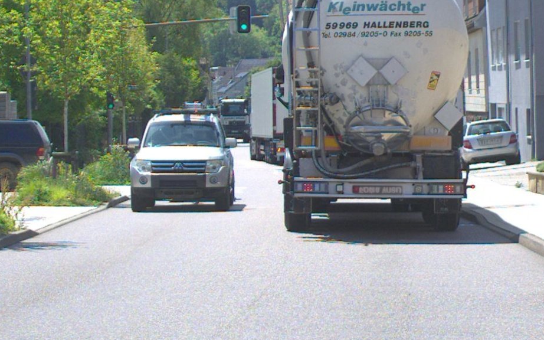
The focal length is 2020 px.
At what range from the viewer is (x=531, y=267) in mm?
21081

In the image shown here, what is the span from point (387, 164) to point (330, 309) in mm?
10635

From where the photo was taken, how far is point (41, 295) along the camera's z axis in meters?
18.0

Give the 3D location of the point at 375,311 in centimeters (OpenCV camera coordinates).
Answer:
(83, 113, 1622)

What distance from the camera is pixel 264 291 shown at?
17881 mm

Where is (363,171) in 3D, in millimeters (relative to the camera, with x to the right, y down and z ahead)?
(1192, 20, 26478)

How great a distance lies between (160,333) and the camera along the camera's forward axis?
14.5 meters

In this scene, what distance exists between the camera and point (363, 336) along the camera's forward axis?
14481mm

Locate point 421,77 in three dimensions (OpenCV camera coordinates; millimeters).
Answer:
(1948, -1201, 26340)

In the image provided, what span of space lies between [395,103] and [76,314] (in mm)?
10935

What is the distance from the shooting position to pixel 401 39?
1034 inches

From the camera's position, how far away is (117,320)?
1560 centimetres

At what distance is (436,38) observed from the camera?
26331 mm

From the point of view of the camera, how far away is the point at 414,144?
26.9m
